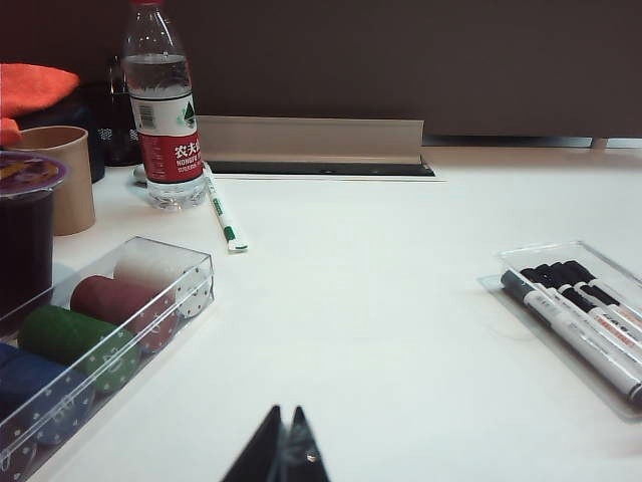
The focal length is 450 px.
I need to know which of the table @ column 382, row 331 and the packaging box @ column 592, row 262 is farther from the camera. The packaging box
What depth would a depth sensor at the camera report for the spot at column 223, row 192? Roughly 57.6 cm
Give the depth of the spot at column 231, row 63 relative to the camera. Roughly 67.4 cm
